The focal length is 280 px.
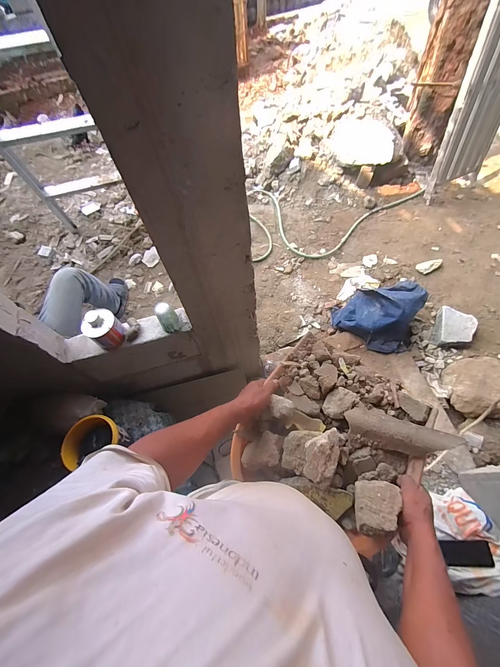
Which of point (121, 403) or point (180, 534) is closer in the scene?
point (180, 534)

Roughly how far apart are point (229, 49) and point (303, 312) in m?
1.435

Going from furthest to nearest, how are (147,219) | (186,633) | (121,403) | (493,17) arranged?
1. (493,17)
2. (121,403)
3. (147,219)
4. (186,633)

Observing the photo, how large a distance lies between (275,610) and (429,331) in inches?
68.03

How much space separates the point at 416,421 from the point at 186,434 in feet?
1.542

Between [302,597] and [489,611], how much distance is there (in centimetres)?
114.7

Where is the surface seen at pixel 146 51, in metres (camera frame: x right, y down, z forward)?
(-0.131, -0.359, 0.357)

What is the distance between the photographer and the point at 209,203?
565mm

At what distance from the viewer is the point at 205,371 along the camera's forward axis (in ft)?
4.037

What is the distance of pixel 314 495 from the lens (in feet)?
1.900

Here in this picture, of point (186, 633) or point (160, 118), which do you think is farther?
point (160, 118)

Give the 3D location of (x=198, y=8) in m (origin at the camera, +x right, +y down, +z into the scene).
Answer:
(-0.062, -0.387, 0.334)

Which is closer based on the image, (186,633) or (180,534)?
(186,633)

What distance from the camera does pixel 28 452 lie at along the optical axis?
1.107 meters

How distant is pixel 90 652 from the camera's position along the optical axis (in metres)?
0.145

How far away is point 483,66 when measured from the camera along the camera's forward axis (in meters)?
1.558

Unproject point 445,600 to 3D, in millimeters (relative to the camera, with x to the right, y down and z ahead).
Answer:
(271, 370, 389)

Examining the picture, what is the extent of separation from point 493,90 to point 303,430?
7.822 ft

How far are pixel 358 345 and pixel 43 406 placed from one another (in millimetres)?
1498

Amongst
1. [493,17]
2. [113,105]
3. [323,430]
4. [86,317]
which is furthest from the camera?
[493,17]

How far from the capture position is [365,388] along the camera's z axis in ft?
2.156

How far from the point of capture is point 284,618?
0.191 metres

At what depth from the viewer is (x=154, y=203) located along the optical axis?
520 mm
